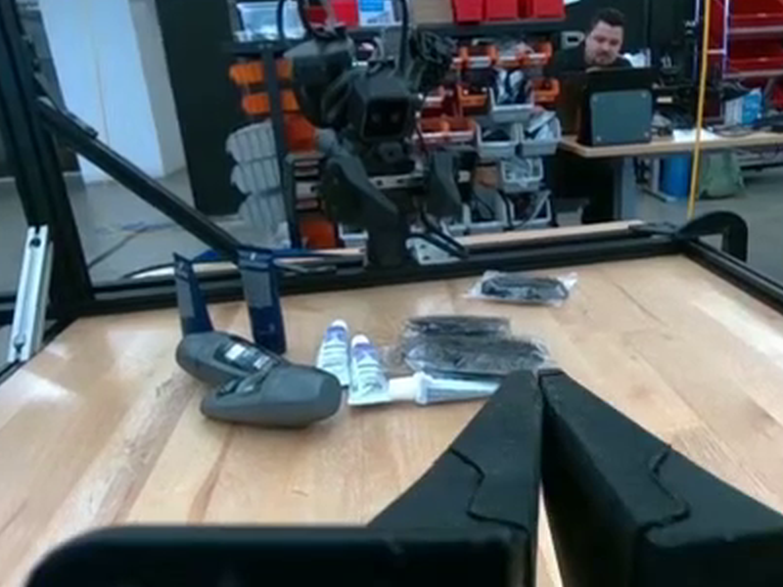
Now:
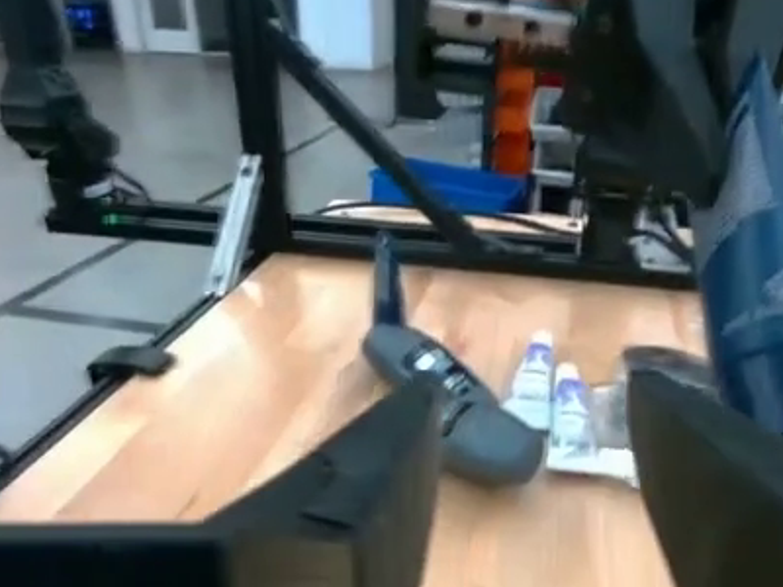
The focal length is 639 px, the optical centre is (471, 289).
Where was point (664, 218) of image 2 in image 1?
[435, 225]
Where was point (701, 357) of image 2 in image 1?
[474, 315]
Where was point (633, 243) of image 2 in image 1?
[410, 247]
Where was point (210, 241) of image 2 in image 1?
[4, 322]
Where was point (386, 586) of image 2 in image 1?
on the gripper
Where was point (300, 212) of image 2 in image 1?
[101, 281]
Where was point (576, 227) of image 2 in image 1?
[363, 249]
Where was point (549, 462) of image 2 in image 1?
[350, 401]
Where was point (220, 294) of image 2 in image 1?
[25, 358]
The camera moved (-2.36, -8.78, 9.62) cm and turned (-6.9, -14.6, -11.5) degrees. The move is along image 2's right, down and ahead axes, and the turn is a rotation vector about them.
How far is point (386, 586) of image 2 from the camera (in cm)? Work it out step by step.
Match in image 1: it moves with the camera, so can't triangulate
Depth ≈ 6.9 cm
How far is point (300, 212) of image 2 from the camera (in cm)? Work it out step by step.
Match in image 1: (101, 281)
Lens distortion: small
Without the rotation = (101, 281) rotated by (6.9, 14.6, 11.5) degrees = (305, 156)
Disparity in y = 156 - 212 = -56 px
Pixels from centre = 156 - 289 = -133 px
Depth = (focal length × move down - pixels from centre × move ahead) / disparity = (639 × (-8.78) - (-133) × 9.62) / (-56) = (-5610.42 - (-1279.46)) / (-56) = -4330.96 / (-56) = 77.3 cm
